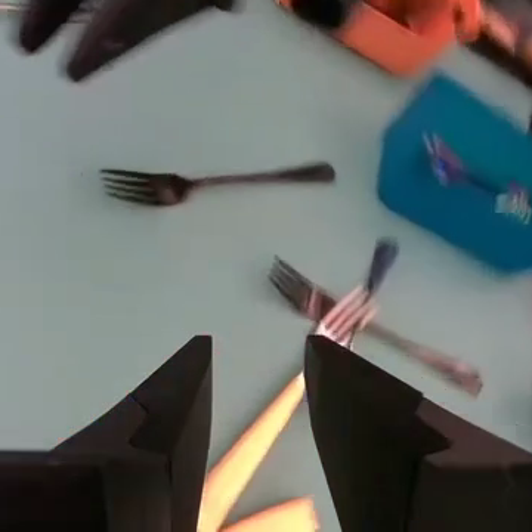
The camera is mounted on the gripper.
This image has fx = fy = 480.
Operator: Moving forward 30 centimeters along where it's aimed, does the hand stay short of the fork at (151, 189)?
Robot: No.
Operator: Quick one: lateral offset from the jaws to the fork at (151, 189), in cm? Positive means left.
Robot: 5.3
